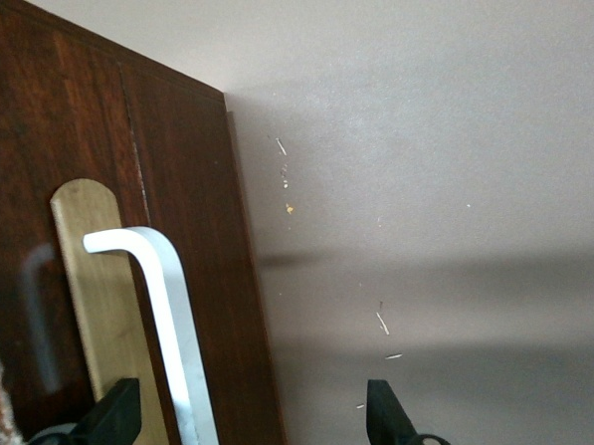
[INFO] required vertical end effector shift to the white handle at (171, 329), wrist frame: up: 3.5 centimetres
[INFO] lateral correction for the white handle at (171, 329): left: 2.7 centimetres
